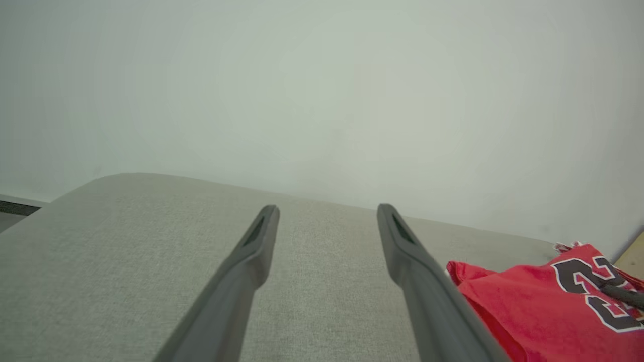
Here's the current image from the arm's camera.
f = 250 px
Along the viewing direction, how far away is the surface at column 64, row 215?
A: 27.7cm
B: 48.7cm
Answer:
A
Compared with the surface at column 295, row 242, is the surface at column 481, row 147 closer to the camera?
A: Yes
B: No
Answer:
B
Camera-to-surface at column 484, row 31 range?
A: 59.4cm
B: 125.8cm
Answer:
A
